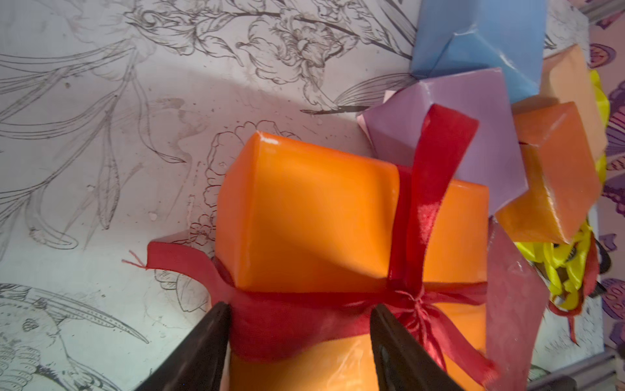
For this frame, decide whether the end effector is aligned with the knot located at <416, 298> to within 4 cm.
Nope.
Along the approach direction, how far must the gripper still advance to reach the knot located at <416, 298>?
About 1.3 cm.
